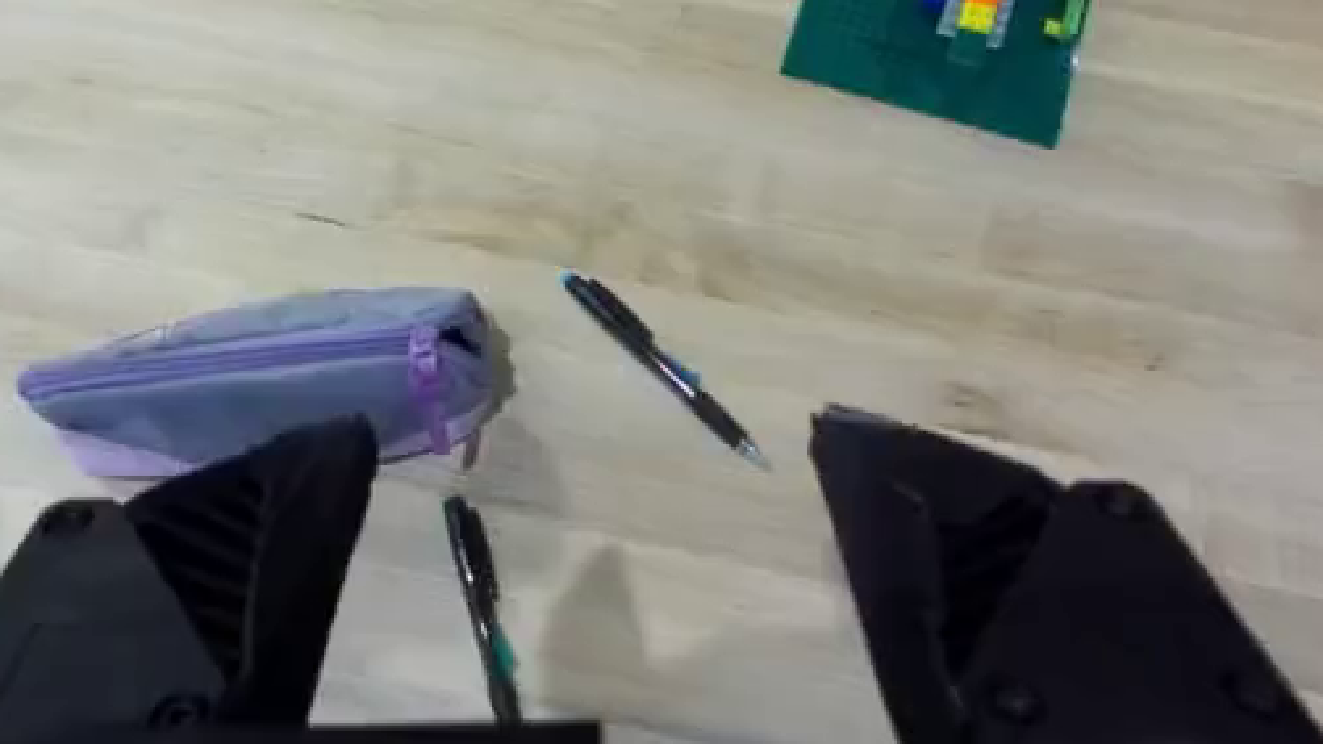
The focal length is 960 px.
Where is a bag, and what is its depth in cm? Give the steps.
Position in the image: (261, 379)
Edges: (23, 401), (498, 366)
Apparent size = sqrt((498 - 23)**2 + (401 - 366)**2) = 476 px
Actual size ~ 21.2 cm
Depth = focal length * actual size / apparent size = 960 * 21.2 / 476 = 42.8 cm
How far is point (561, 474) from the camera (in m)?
0.499
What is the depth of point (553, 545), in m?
0.490
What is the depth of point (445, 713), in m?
0.469
